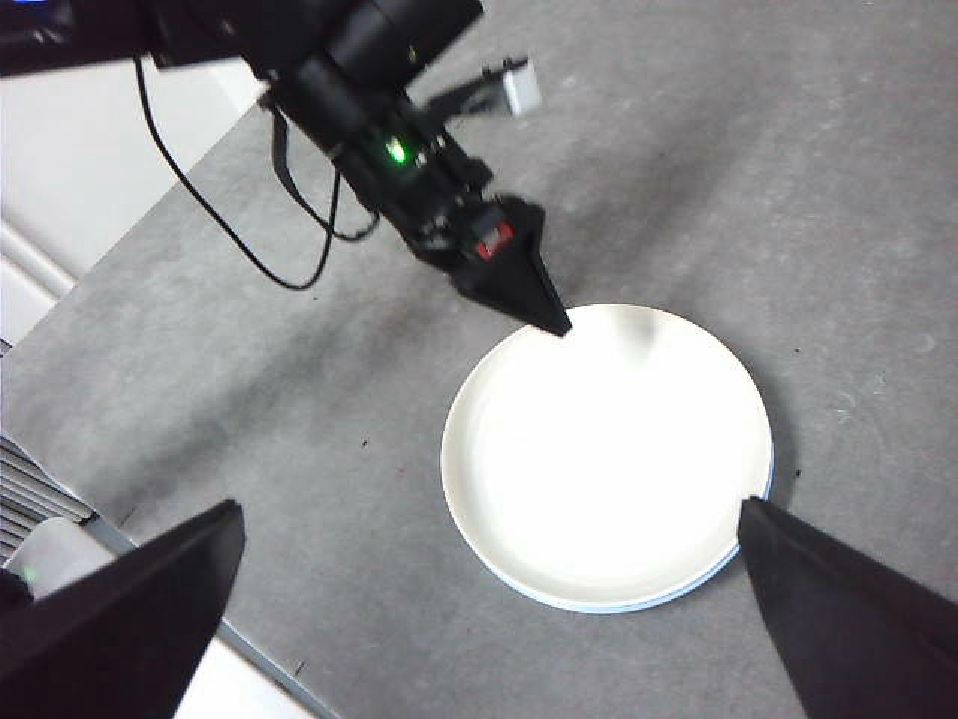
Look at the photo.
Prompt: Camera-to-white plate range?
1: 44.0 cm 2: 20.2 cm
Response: 1

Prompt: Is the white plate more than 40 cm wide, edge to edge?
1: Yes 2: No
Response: 2

